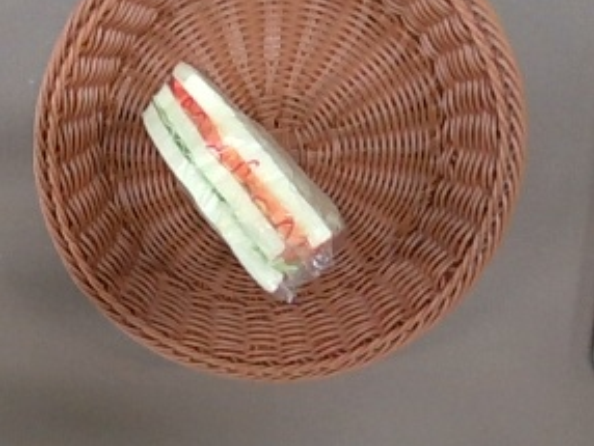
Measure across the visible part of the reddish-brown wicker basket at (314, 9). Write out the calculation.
Physical span ≈ 28.7 cm
Edge pixels: (36, 138), (522, 138)
Apparent span = 522 - 36 = 486 px
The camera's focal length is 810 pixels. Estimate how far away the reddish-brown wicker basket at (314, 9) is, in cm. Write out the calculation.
Depth = focal length × physical span / apparent span = 810 × 28.7 / 486 = 47.8 cm
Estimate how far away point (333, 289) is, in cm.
55.6
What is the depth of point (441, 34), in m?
0.471
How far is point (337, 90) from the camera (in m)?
0.500
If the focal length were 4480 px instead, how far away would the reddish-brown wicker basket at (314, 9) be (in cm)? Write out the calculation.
Depth = focal length × physical span / apparent span = 4480 × 28.7 / 486 = 264.6 cm
